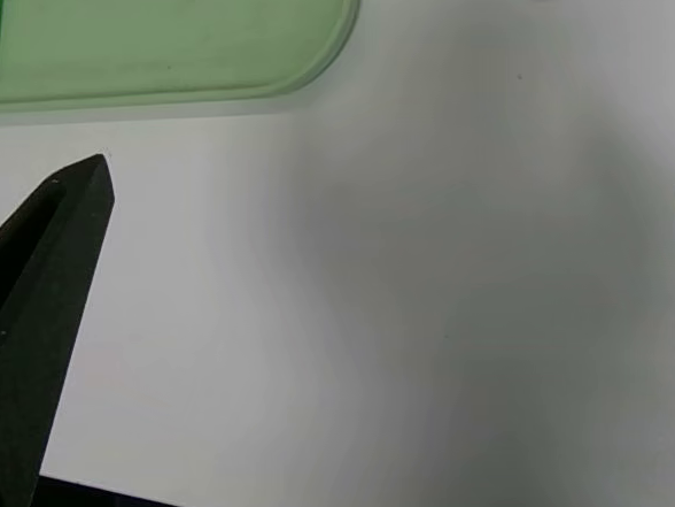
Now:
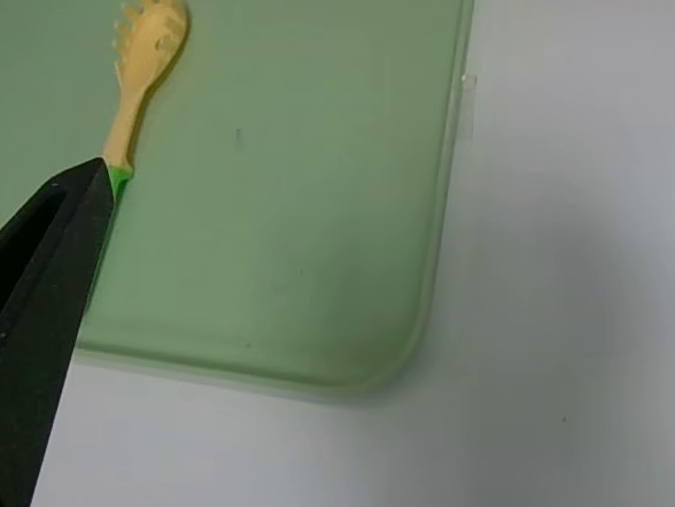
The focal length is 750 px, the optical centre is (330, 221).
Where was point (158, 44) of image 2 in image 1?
out of view
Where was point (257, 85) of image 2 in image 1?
out of view
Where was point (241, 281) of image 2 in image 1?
out of view
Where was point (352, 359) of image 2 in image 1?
[280, 58]
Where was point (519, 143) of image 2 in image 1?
out of view
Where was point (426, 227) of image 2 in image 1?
out of view
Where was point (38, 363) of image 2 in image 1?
on the gripper
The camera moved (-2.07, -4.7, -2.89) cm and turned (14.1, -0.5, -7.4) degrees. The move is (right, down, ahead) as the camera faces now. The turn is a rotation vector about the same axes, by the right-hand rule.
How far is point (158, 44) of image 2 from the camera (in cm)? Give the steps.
Same point in image 1: out of view, so can't triangulate
Depth ≈ 38.4 cm
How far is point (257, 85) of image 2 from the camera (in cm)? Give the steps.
Same point in image 1: out of view, so can't triangulate
Depth ≈ 36.3 cm
